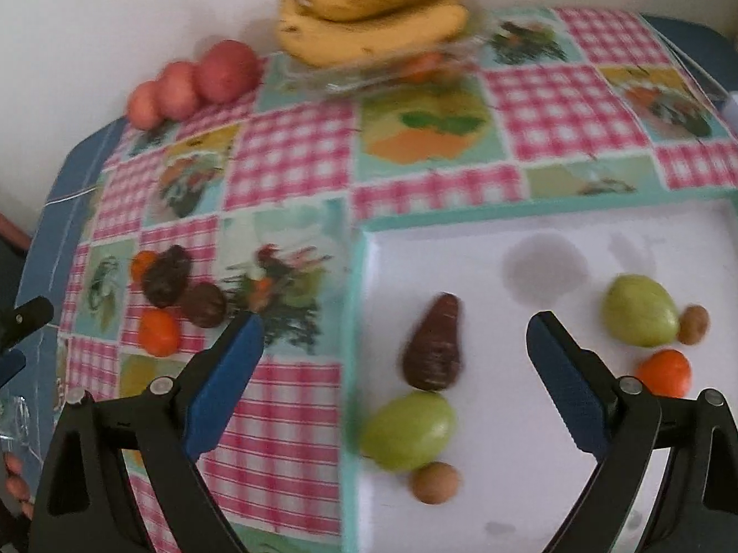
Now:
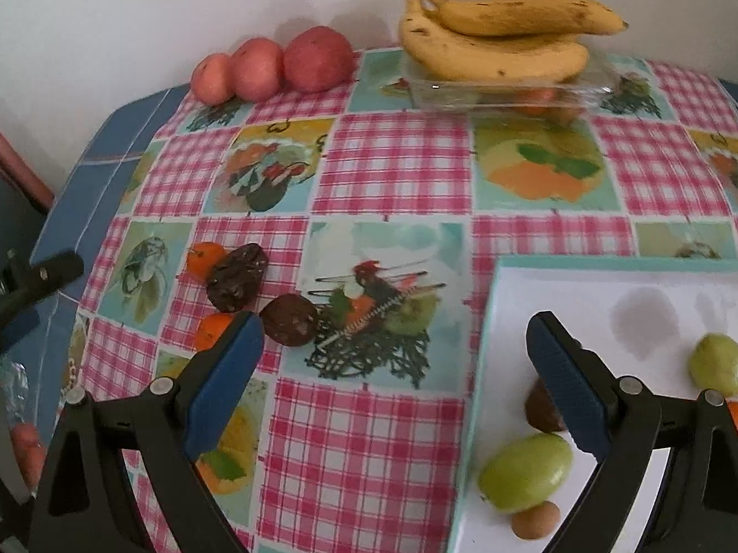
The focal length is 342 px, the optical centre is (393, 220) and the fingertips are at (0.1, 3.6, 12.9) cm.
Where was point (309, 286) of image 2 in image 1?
[222, 275]
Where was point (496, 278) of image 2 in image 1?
[367, 243]
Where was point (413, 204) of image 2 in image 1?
[301, 188]
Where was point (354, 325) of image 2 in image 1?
[258, 304]
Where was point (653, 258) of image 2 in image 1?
[547, 201]
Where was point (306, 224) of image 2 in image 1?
[218, 222]
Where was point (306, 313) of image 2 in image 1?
[214, 297]
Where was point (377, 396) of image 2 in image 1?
[280, 365]
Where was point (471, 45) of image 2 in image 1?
[345, 31]
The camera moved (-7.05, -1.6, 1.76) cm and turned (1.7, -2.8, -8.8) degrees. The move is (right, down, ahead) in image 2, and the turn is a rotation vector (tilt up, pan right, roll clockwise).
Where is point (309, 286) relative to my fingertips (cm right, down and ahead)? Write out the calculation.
Same point in image 1: (222, 275)
Lens distortion: too large to triangulate
Estimated depth ≈ 23.7 cm
Right of the camera ≈ -6.0 cm
Down from the camera ≈ 4.7 cm
From the fingertips = (right, down, depth) - fingertips = (-6.0, 4.7, 23.7) - (0.1, 3.6, 12.9) = (-6.1, 1.1, 10.8) cm
Would the fingertips close on that exact spot? no
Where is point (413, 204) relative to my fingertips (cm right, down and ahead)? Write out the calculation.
Same point in image 1: (301, 188)
Lens distortion: small
Without the rotation = (301, 188) rotated by (-1.7, 2.8, 8.8) degrees = (324, 186)
Parallax in x = 324 - 413 = -89 px
Pixels from centre = 324 - 393 = -69 px
Depth = (focal length · move right - pixels from centre · move ahead) / parallax = (342 · (-7.05) - (-69) · 1.76) / (-89) = (-2411.1 - (-121.44)) / (-89) = -2289.66 / (-89) = 25.7 cm
Right of the camera = (x - centre x) · depth / focal length = (413 - 393) · 25.7 / 342 = 1.5 cm
Down from the camera = (y - centre y) · depth / focal length = (204 - 220) · 25.7 / 342 = -1.2 cm
From the fingertips = (right, down, depth) - fingertips = (1.5, -1.2, 25.7) - (0.1, 3.6, 12.9) = (1.4, -4.8, 12.8) cm
Would the fingertips close on that exact spot? no
